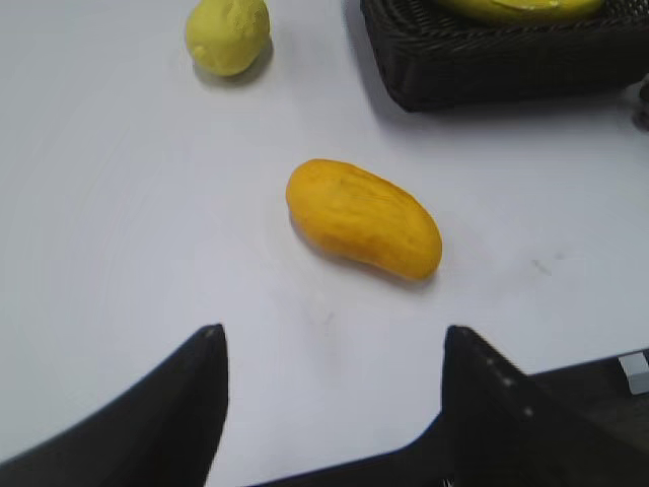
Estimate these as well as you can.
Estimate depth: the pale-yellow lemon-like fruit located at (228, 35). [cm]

39.4 centimeters

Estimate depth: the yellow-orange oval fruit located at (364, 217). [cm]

32.8 centimeters

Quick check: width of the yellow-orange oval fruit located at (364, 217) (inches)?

2.4 inches

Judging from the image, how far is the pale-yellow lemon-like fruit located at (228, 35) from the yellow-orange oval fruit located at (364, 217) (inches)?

7.5 inches

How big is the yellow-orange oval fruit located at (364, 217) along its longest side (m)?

0.113 meters

